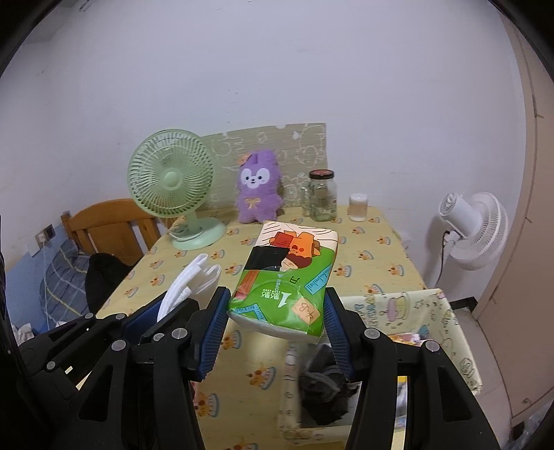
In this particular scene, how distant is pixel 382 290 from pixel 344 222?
0.278m

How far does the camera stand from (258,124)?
1.935ft

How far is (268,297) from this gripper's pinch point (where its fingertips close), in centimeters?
2.1

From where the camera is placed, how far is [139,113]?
0.570 metres

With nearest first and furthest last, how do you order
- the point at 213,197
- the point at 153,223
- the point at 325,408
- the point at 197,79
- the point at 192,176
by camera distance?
the point at 325,408
the point at 192,176
the point at 197,79
the point at 213,197
the point at 153,223

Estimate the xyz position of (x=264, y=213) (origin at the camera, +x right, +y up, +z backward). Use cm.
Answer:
(-3.2, 7.2, -61.3)

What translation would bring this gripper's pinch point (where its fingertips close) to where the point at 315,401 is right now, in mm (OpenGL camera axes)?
(36, -114, -24)

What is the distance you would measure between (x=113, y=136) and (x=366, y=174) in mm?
986

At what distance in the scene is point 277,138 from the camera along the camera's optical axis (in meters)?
0.608

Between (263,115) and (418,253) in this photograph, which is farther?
(418,253)

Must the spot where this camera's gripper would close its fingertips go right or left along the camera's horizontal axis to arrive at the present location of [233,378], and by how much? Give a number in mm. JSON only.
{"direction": "left", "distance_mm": 58}

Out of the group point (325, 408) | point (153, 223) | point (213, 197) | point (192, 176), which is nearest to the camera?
point (325, 408)

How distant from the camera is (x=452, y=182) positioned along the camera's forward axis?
58.4cm

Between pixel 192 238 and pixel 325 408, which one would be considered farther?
pixel 192 238

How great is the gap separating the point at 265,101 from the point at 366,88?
314 millimetres

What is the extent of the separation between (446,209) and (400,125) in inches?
12.08

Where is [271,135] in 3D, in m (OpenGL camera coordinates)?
(-0.011, 0.318, -0.605)

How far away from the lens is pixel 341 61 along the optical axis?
45.4 centimetres

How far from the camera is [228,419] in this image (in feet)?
0.616

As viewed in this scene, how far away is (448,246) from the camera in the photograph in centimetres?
55.6

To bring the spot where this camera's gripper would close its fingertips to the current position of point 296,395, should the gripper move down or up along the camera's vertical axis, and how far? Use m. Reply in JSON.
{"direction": "down", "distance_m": 0.099}

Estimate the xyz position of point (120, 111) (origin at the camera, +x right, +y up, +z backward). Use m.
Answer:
(-0.609, 0.500, -0.558)

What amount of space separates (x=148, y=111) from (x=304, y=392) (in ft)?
2.866

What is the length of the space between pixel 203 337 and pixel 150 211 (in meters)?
0.475

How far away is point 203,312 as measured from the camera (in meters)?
0.091

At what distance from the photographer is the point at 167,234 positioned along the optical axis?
0.643 meters

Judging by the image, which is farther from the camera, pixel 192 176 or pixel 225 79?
pixel 225 79
